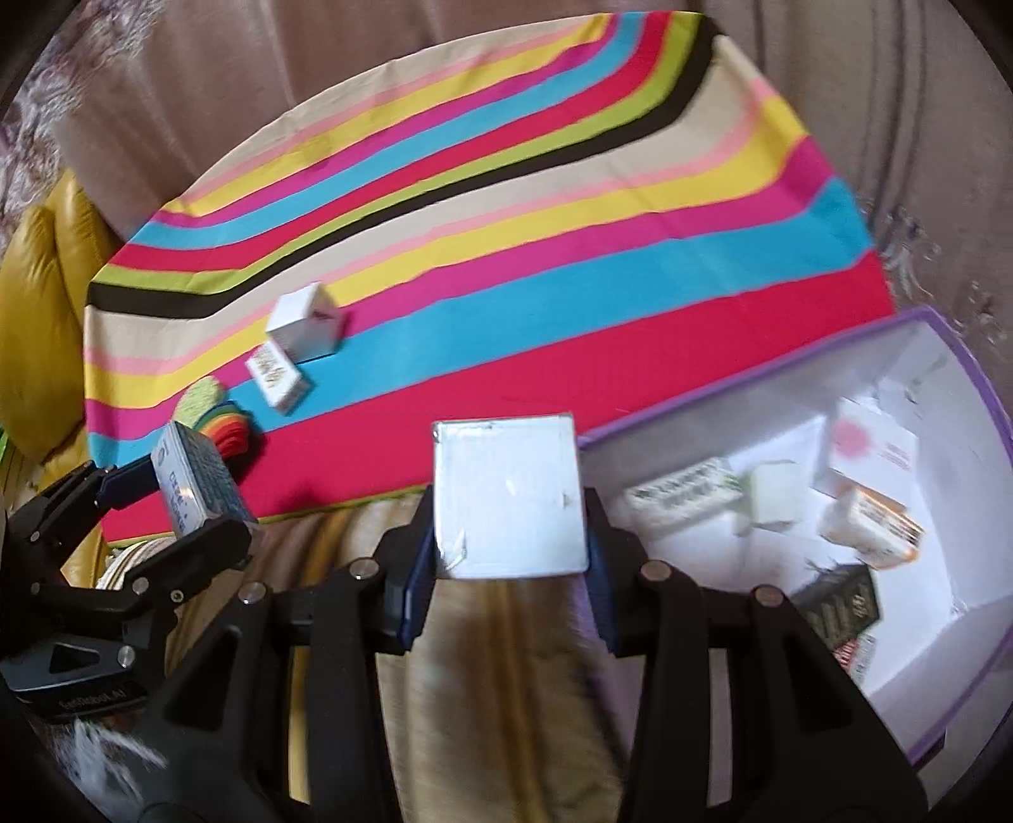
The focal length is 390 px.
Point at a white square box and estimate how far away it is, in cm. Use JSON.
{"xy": [510, 497], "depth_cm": 9.8}
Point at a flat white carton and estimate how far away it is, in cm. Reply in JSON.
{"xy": [279, 377], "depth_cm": 24.6}
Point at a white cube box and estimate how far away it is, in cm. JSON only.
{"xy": [308, 323], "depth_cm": 24.1}
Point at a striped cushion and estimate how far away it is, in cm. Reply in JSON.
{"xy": [494, 665], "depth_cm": 11.5}
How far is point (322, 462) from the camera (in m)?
0.217
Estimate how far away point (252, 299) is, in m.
0.373
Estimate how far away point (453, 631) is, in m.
0.125
